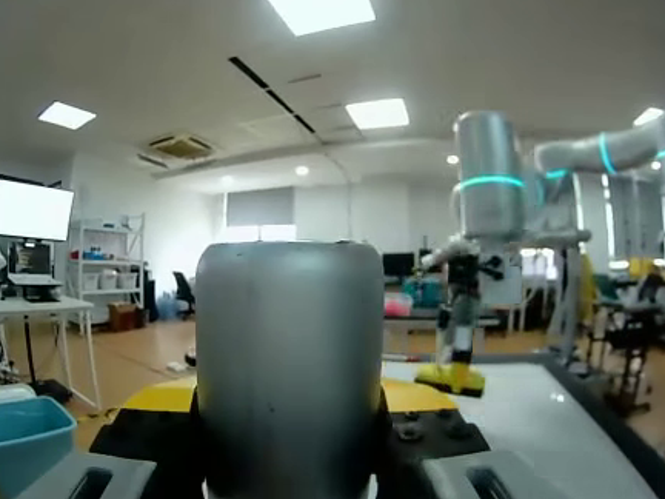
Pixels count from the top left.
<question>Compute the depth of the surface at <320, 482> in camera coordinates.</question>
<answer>roughly 0.2 ft</answer>
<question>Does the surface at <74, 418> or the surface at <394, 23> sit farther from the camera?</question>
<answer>the surface at <394, 23></answer>
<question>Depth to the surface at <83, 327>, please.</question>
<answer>roughly 10.7 ft</answer>
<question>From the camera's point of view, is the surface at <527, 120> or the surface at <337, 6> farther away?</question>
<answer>the surface at <527, 120></answer>
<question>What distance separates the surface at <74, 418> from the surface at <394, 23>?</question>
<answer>roughly 11.1 ft</answer>
